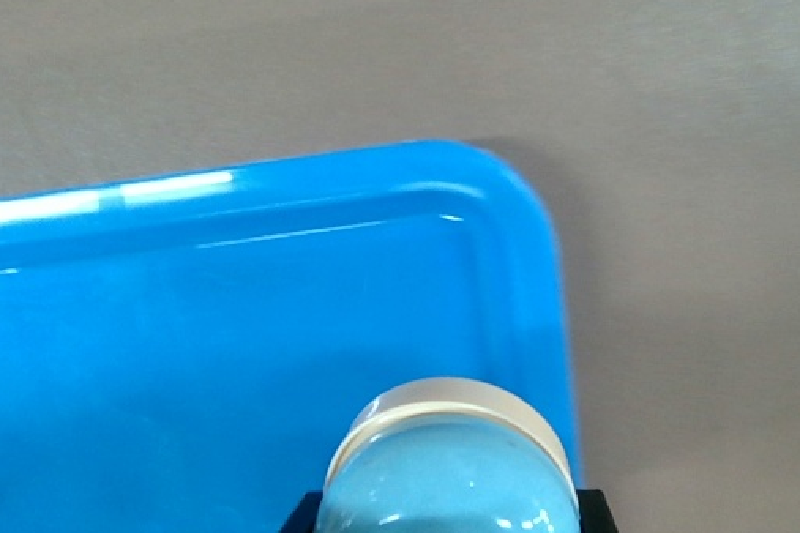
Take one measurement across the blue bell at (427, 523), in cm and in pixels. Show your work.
Real size ≈ 5.5 cm
Edge pixels: (316, 523), (579, 523)
Size in pixels = 579 - 316 = 263 px
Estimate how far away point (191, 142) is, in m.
0.206
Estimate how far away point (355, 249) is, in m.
0.211
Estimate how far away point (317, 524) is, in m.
0.127
